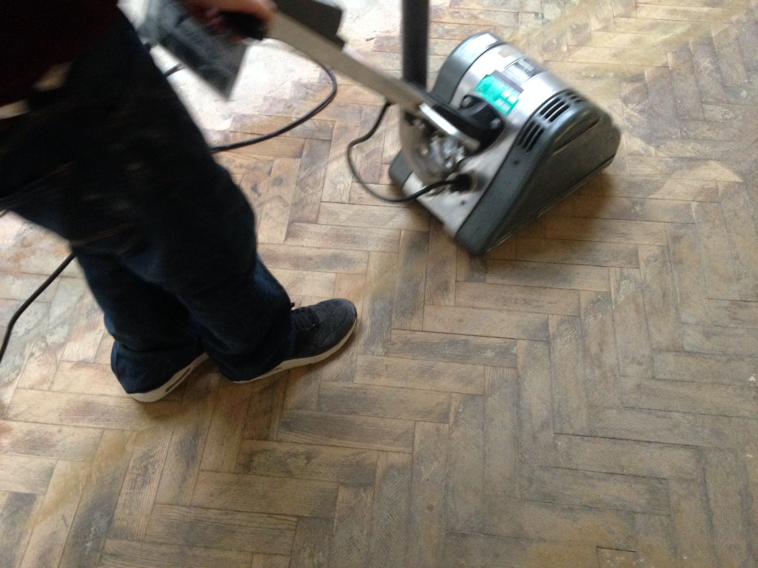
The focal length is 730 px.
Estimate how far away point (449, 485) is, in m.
1.378
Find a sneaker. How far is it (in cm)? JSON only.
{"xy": [318, 334], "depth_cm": 146.6}
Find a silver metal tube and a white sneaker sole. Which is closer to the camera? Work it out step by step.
Silver metal tube: pixel (348, 63), depth ≈ 114.5 cm
White sneaker sole: pixel (305, 359), depth ≈ 147.2 cm
Compare the depths: 114.5 < 147.2
Answer: silver metal tube
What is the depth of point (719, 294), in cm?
153.7
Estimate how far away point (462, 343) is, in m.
1.510
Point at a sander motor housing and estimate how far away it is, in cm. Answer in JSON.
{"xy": [521, 148], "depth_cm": 140.2}
